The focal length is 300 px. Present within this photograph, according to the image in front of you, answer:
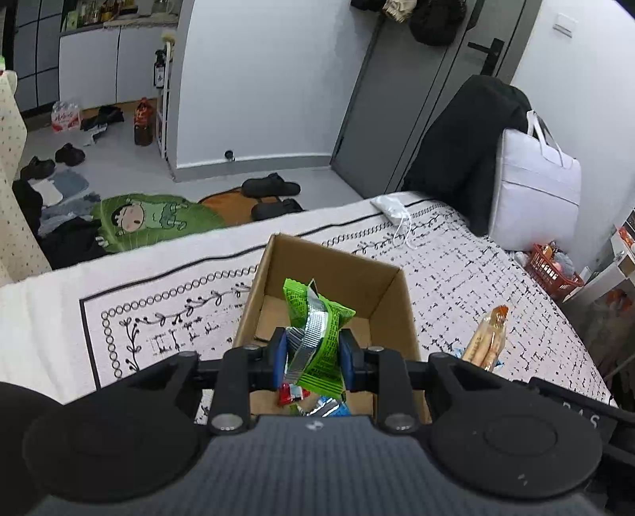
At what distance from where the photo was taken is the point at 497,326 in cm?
17.1

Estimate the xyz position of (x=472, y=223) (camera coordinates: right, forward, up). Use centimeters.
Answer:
(35.8, 59.4, 9.3)

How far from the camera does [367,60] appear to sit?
125.8 cm

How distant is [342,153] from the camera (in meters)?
1.603

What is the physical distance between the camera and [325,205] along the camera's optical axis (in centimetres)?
139.1

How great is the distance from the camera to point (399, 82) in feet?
3.811

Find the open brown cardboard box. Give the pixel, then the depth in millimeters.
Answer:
[391,302], 321 millimeters

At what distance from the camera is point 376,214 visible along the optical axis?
1.821 ft

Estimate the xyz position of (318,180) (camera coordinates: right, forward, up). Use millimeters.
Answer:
(28, 1547, 454)

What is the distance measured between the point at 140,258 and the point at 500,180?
70.1cm

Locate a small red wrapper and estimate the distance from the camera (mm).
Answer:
[292, 393], 263 mm

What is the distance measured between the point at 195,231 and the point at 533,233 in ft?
3.551

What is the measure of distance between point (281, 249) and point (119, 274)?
220 mm

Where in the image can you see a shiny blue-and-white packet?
(328, 407)

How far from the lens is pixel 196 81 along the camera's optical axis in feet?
3.157

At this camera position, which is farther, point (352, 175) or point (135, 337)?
point (352, 175)

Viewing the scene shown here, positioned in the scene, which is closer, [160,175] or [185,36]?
[185,36]

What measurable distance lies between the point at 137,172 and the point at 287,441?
5.009 ft

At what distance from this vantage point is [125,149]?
1.331 meters

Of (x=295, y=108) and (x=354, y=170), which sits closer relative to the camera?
(x=295, y=108)
